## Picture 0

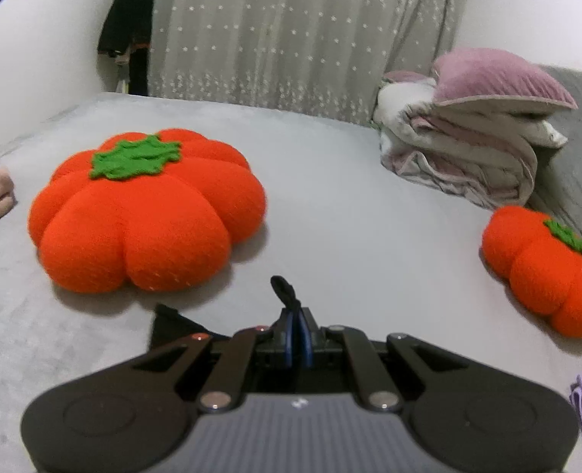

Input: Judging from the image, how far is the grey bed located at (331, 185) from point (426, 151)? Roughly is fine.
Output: 13 inches.
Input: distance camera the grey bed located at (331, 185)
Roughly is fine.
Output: 25 inches.
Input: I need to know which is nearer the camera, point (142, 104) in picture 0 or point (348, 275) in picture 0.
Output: Point (348, 275) in picture 0.
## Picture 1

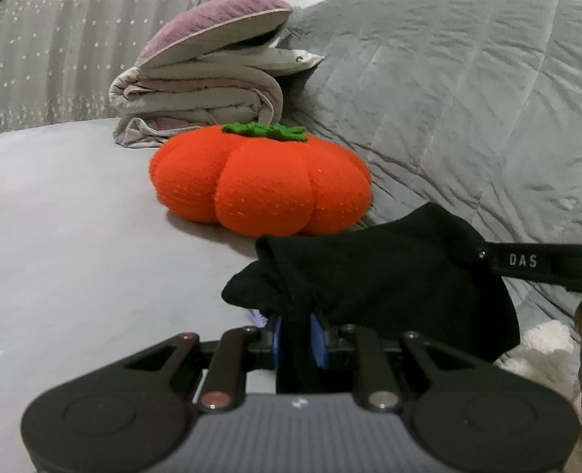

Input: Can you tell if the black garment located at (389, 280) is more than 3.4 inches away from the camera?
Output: Yes.
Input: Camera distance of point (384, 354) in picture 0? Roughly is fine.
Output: 3 inches.
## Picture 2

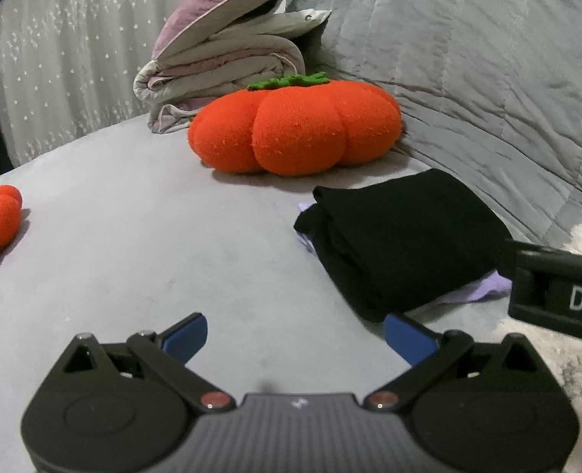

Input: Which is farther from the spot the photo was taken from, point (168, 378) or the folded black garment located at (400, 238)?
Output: The folded black garment located at (400, 238).
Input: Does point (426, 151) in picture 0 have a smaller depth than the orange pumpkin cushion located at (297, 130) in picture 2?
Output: No.
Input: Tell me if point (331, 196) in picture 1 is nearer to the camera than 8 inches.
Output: No.
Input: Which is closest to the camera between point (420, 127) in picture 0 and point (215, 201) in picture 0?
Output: Point (215, 201) in picture 0.
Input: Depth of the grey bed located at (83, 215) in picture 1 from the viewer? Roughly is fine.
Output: 15 inches.
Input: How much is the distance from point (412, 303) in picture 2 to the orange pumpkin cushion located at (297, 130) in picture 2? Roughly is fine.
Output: 10 inches.
